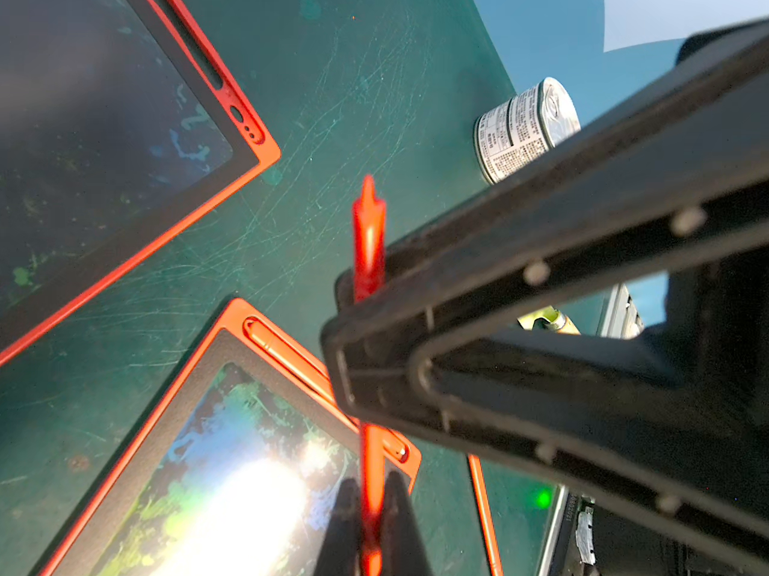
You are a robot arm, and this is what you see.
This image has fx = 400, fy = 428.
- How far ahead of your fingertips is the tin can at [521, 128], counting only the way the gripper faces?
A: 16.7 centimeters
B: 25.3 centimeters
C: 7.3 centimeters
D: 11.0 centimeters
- B
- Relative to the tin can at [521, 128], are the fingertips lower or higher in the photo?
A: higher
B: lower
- B
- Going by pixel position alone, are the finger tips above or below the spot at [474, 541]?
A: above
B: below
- A
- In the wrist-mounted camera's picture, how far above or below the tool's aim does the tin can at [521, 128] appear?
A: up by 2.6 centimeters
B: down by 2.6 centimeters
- A
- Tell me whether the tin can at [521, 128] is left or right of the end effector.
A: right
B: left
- A
